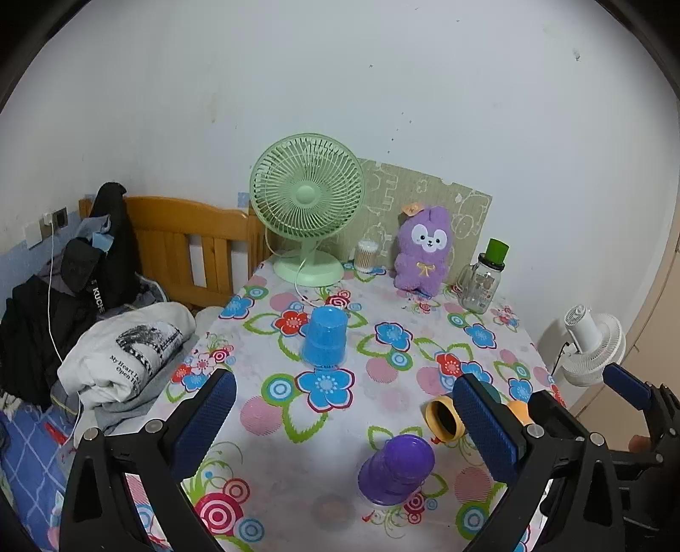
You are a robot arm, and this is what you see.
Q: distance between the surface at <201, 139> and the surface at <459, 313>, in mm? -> My estimate is 846 mm.
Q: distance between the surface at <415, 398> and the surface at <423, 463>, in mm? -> My estimate is 167 mm.
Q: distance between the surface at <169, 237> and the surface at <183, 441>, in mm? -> My estimate is 858 mm.
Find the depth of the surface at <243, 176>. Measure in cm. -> Somewhere near 62.6 cm.
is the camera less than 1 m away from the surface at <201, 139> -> Yes.
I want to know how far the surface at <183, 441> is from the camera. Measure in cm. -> The surface at <183, 441> sits about 6.1 cm away.
